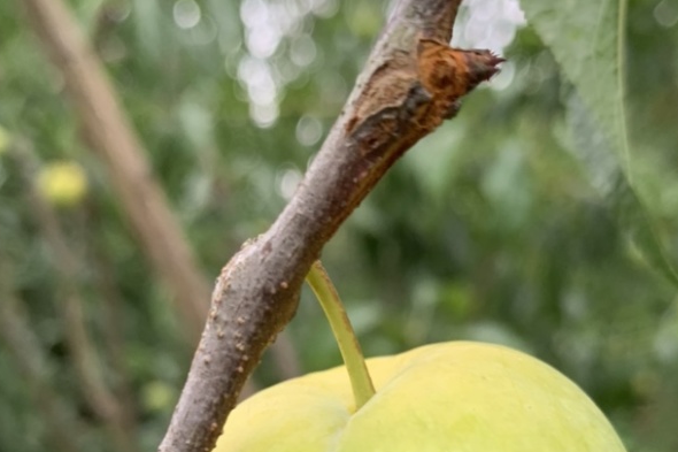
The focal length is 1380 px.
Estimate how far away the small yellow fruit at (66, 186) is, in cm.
53.0
